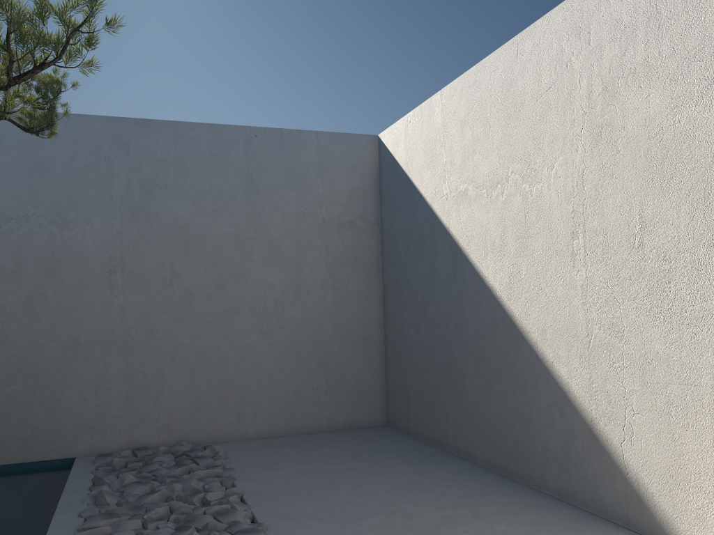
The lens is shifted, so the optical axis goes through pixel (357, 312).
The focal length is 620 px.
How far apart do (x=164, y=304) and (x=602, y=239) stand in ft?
11.6

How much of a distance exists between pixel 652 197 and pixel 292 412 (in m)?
3.64

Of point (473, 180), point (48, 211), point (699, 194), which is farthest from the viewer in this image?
point (48, 211)

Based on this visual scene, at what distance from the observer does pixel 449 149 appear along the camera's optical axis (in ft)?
15.0

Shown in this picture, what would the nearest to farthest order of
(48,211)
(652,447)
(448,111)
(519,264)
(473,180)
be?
(652,447) < (519,264) < (473,180) < (448,111) < (48,211)

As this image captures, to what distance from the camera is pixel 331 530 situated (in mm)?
3133

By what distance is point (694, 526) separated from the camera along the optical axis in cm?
267

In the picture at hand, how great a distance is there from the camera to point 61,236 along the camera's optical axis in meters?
4.90

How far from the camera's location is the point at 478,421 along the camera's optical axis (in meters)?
4.31

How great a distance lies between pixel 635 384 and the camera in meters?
2.96

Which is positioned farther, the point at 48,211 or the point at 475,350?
the point at 48,211

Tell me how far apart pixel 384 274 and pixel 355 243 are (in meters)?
0.40

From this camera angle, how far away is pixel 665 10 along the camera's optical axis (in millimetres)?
2724

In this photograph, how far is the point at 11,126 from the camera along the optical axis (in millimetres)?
4789

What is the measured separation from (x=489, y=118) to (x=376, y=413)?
9.62 feet

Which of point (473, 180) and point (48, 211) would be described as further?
point (48, 211)

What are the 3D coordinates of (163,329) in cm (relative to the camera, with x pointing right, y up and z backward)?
(-162, -14, -517)

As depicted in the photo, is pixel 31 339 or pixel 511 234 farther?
pixel 31 339

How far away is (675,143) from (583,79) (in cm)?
74

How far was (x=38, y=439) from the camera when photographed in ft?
15.9

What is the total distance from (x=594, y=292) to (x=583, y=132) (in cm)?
85

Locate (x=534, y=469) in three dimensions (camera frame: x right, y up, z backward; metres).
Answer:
(1.07, -0.95, -3.73)

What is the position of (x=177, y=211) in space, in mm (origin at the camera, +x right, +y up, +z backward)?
(-1518, 853, -5213)
